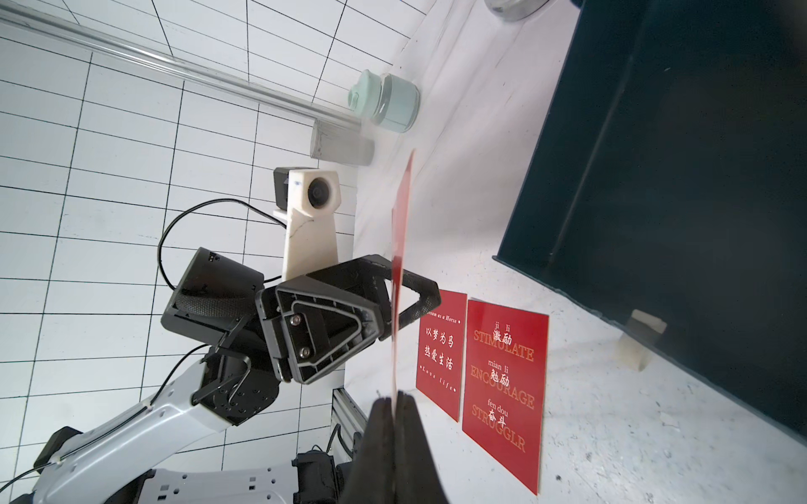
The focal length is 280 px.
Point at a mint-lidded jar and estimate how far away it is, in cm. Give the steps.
Pixel: (382, 98)
Opposite edges: (353, 85), (417, 114)
Size in pixels = √((417 - 353)² + (114 - 85)²) = 70 px
Actual size ≈ 11.7 cm
Distance from the camera = focal length · actual size / size in pixels = 280 · 11.7 / 70 = 46.8 cm
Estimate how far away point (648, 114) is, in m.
0.193
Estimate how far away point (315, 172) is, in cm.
21.0
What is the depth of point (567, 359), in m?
0.227
